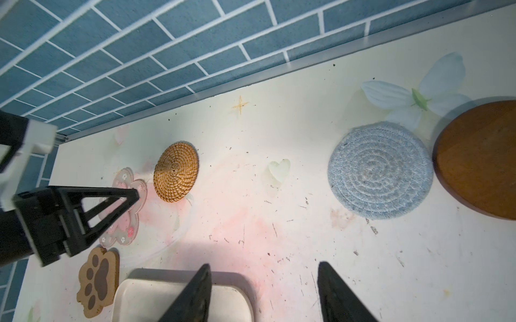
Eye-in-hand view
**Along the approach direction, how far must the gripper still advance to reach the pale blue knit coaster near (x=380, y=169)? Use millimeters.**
around 130 mm

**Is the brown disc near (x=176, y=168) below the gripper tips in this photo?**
no

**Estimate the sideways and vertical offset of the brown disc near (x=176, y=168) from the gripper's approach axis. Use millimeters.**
left: 159 mm, down: 69 mm

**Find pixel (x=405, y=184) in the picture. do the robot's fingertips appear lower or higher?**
lower

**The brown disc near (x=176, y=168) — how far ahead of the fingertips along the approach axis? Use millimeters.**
around 248 mm

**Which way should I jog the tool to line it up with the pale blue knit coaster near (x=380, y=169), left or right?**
right

